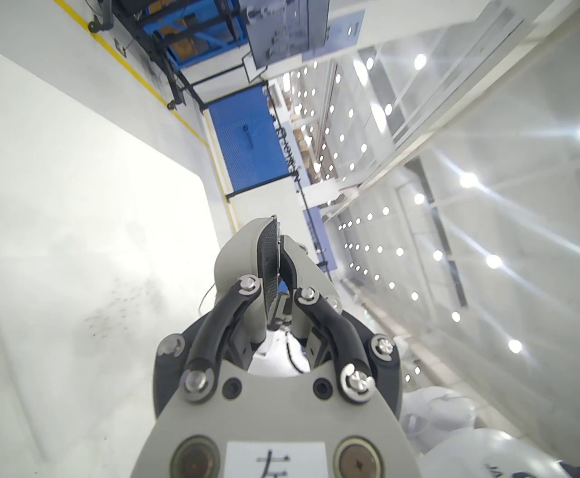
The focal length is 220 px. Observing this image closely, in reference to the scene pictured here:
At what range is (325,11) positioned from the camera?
1.849 m

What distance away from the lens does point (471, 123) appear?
651.3 centimetres

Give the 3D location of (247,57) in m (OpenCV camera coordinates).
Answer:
(-0.385, -2.015, 2.310)

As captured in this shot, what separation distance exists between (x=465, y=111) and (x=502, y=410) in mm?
9268

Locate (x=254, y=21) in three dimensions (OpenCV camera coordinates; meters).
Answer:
(-0.235, -1.887, 1.765)

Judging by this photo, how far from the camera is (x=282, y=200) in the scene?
3.337 m

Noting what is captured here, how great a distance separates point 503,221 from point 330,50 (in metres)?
6.974

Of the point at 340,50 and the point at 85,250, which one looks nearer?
the point at 85,250

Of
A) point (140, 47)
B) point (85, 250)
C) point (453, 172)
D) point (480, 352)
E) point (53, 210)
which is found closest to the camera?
point (53, 210)

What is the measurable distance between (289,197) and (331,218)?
7.503m

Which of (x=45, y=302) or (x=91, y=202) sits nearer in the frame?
(x=45, y=302)

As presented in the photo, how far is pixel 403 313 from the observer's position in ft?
30.162

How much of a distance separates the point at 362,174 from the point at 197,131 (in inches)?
315.66

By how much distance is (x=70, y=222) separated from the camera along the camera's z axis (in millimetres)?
272

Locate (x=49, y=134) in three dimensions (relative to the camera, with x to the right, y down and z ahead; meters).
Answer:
(-0.316, -0.143, 0.268)

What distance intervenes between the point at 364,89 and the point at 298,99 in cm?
258.9

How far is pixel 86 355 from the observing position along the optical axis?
0.248 m

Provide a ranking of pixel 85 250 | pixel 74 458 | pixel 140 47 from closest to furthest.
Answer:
pixel 74 458, pixel 85 250, pixel 140 47

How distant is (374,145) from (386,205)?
8.623ft

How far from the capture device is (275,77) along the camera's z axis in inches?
123.39

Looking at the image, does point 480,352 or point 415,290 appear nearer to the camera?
point 480,352

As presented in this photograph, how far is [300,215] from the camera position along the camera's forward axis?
3.349 metres

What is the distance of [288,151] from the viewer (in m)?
3.199
